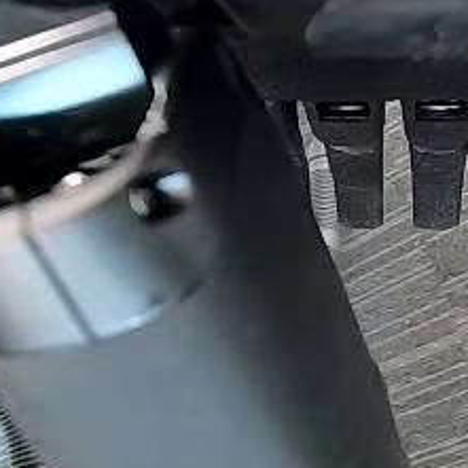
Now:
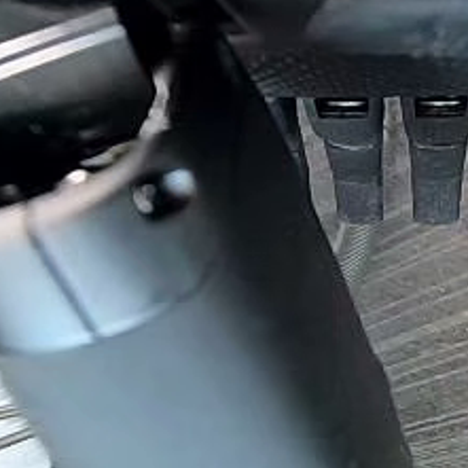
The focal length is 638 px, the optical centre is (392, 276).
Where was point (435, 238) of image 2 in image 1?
[397, 269]
